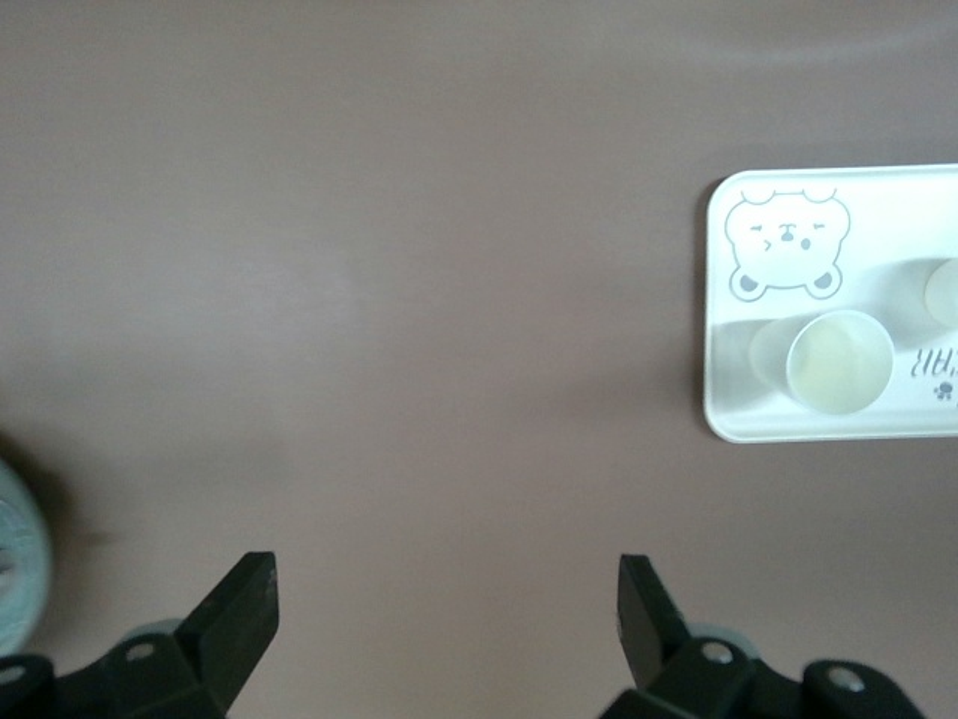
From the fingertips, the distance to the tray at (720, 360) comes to 39 cm.
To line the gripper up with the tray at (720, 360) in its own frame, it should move 21 cm to the right and 4 cm up.
